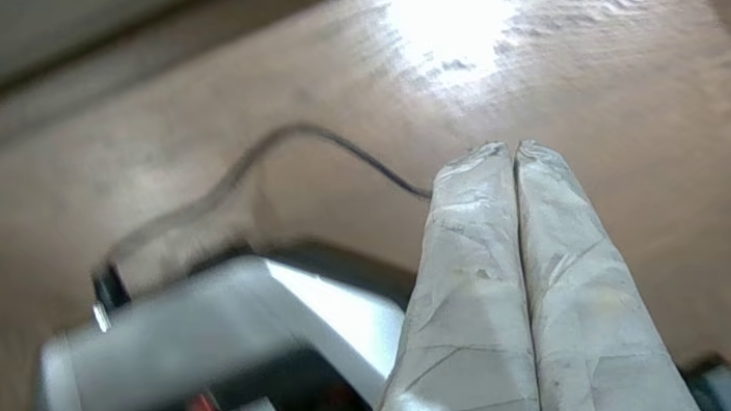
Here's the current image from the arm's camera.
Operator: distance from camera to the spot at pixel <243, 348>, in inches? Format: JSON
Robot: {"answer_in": 26.4}
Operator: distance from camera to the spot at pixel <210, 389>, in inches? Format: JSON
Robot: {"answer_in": 26.9}
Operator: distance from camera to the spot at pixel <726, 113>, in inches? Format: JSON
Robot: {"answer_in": 31.1}
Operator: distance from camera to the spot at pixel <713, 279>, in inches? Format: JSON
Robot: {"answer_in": 32.5}
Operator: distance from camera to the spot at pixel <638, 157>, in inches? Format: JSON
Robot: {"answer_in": 32.1}
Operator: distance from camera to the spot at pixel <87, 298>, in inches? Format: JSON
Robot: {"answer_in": 37.8}
